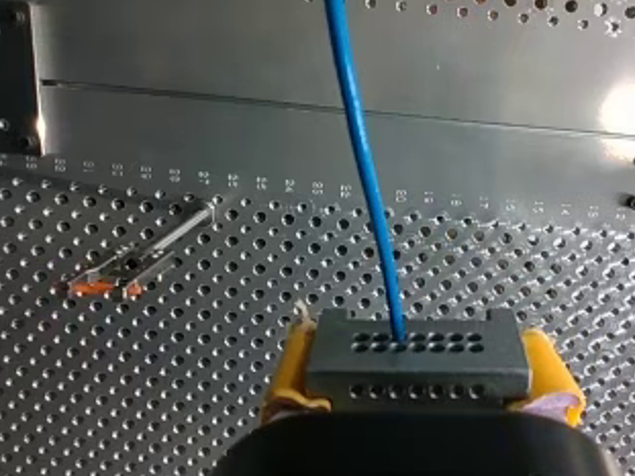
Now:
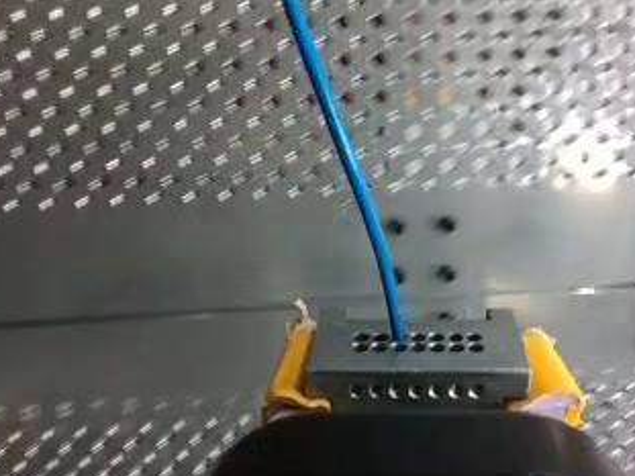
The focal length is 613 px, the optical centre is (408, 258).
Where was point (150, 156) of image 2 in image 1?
out of view
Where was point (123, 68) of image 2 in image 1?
out of view
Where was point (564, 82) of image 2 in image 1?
out of view
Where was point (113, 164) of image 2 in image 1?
out of view
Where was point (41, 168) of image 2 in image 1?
out of view
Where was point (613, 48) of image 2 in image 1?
out of view
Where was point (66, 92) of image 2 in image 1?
out of view
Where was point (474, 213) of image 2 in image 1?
out of view
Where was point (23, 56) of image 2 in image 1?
out of view
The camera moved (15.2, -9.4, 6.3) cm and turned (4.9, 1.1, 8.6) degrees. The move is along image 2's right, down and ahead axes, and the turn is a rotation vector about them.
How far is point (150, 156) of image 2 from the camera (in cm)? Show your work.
In image 1: out of view, so can't triangulate
Depth by eye ≈ 35.0 cm
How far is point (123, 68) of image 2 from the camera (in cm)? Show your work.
In image 1: out of view, so can't triangulate
Depth by eye ≈ 34.2 cm
